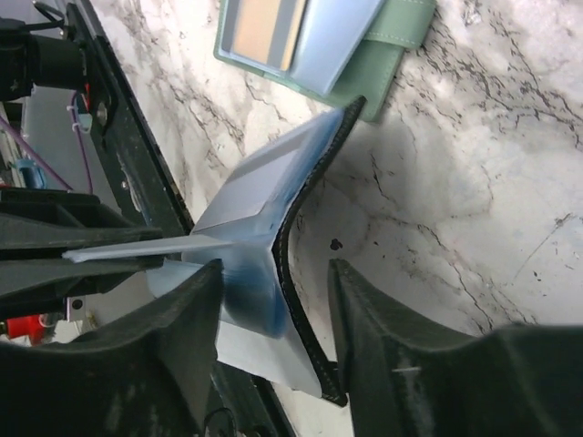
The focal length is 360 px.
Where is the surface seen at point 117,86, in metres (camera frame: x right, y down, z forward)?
(-0.217, -0.166, 0.436)

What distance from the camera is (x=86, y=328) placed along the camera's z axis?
0.667m

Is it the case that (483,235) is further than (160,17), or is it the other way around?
(160,17)

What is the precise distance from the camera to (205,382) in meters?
0.109

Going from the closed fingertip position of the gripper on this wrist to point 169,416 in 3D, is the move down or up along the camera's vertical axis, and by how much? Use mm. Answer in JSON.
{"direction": "down", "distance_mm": 24}

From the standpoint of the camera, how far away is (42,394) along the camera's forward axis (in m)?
0.045

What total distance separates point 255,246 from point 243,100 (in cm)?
17.5

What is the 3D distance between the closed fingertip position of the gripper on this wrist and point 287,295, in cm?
2.0

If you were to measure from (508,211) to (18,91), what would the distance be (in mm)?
540

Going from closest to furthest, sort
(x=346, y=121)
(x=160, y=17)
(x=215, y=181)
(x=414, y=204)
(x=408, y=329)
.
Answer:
(x=408, y=329) → (x=346, y=121) → (x=414, y=204) → (x=215, y=181) → (x=160, y=17)

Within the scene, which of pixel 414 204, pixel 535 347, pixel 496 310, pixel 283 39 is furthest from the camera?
pixel 283 39

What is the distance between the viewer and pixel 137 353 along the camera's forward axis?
64mm

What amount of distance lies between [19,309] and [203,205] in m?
0.170

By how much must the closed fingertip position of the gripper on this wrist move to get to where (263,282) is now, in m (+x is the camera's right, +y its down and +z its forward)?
(-0.006, 0.004, -0.013)

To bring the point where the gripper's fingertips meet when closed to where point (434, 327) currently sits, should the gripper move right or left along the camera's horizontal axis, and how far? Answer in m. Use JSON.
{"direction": "right", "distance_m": 0.037}

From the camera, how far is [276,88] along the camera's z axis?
9.80 inches

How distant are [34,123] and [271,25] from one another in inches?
31.22

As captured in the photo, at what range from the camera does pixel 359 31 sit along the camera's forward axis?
17.4 cm

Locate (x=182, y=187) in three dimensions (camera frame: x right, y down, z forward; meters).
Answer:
(-0.113, -0.035, 0.362)

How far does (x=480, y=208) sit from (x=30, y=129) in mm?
974

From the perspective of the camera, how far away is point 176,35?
1.085 ft

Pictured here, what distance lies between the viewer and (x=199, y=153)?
1.087 feet

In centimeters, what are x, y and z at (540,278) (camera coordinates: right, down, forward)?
(10.7, 2.5, 15.4)

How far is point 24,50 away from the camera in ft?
1.387

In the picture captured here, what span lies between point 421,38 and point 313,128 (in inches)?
2.77

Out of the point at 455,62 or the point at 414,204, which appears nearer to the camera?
the point at 455,62

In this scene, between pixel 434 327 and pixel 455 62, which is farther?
pixel 455 62
